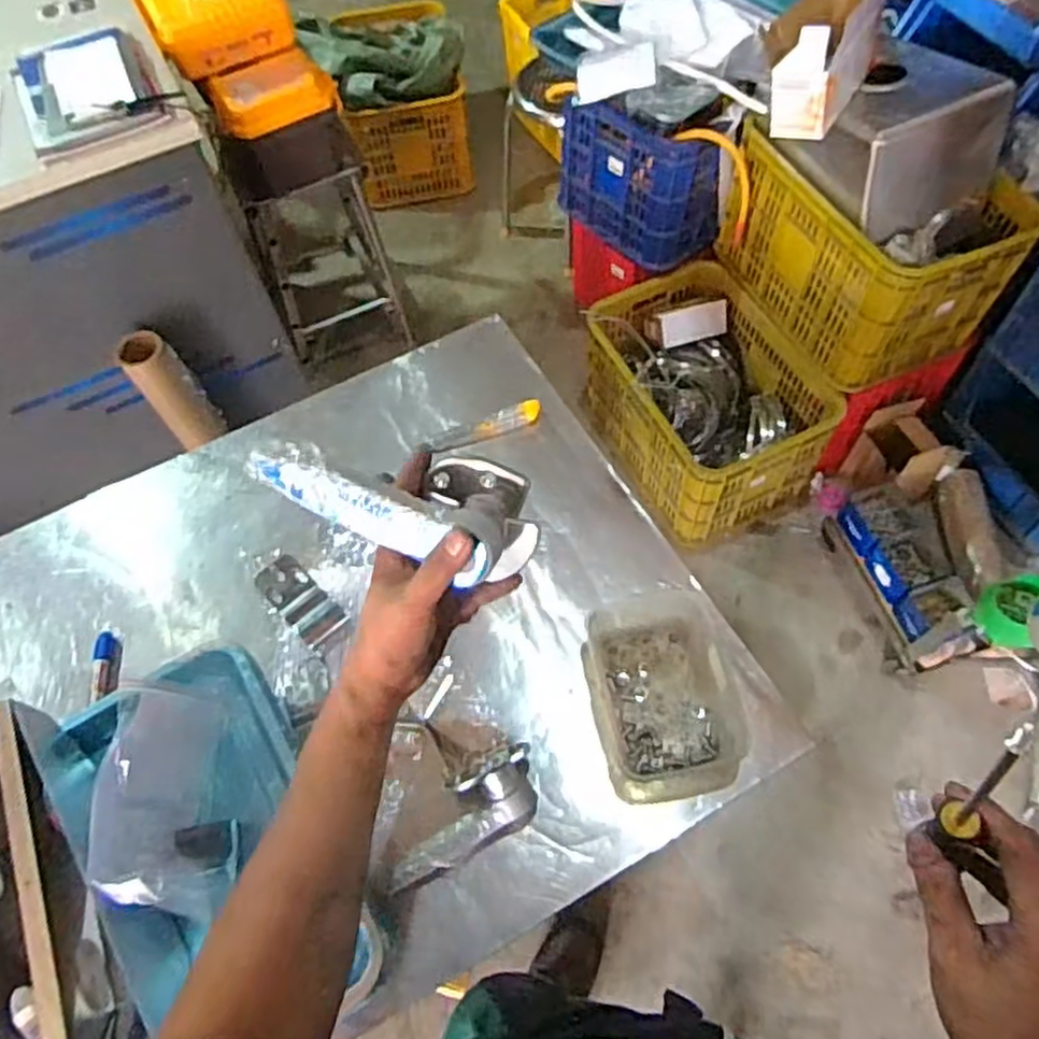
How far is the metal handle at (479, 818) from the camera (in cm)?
80.8
